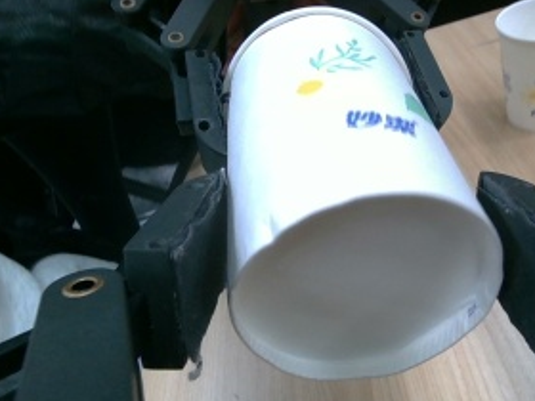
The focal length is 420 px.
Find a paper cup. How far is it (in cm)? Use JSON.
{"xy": [365, 247], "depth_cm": 7.6}
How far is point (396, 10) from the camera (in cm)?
16.8
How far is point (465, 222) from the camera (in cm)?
7.5
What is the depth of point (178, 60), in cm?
15.8
